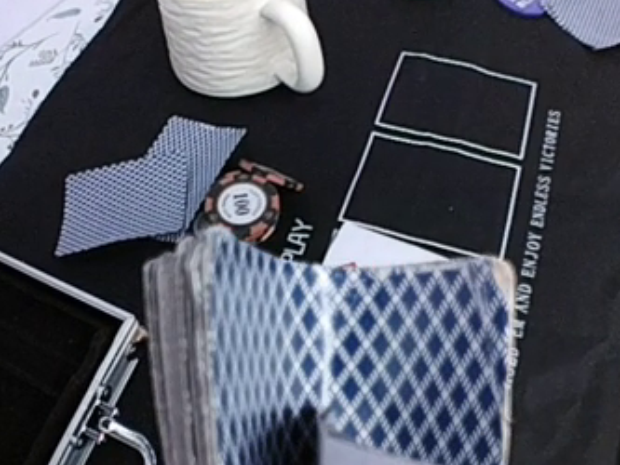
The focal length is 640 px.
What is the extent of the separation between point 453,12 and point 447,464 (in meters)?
0.438

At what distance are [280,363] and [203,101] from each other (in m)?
0.372

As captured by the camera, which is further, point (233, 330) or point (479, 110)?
point (479, 110)

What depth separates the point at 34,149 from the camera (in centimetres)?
41.8

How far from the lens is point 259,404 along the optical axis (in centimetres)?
6.8

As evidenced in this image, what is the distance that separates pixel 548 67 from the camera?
418 millimetres

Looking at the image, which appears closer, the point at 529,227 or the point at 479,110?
the point at 529,227

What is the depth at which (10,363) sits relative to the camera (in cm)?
31.7

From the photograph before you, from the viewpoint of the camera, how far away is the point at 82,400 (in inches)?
11.38

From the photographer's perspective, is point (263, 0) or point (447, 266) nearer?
point (447, 266)

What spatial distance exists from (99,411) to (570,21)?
0.420 meters

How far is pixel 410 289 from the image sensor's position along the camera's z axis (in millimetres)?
81

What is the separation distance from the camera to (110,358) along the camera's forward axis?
0.300 metres

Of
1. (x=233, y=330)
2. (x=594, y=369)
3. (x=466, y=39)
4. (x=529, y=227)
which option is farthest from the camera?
(x=466, y=39)

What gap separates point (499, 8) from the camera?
455 mm

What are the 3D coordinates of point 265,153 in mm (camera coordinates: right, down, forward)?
(-28, -50, 395)

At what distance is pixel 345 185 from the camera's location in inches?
14.86

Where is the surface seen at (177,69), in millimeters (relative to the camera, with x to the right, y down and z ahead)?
(-90, -112, 420)

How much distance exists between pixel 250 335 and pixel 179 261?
1.2 cm

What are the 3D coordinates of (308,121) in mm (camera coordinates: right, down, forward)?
(-1, -71, 406)

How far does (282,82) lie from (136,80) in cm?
10.7

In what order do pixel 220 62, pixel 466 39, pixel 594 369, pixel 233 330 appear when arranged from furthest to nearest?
pixel 466 39 > pixel 220 62 > pixel 594 369 > pixel 233 330

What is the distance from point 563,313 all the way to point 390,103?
0.577 ft
